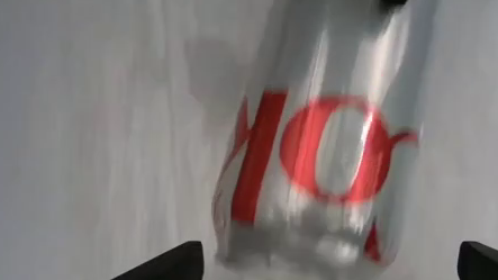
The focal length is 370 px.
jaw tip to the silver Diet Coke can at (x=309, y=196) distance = 2.3 cm
